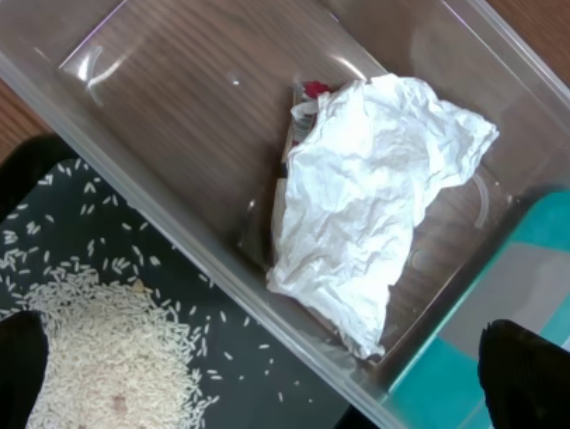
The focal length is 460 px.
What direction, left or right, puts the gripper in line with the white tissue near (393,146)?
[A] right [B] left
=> [A]
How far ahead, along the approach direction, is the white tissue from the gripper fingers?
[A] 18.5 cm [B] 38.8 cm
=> [A]
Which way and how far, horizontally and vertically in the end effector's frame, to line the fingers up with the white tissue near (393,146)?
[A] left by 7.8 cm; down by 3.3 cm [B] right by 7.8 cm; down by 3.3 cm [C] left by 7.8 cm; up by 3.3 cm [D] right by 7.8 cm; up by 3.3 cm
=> [B]
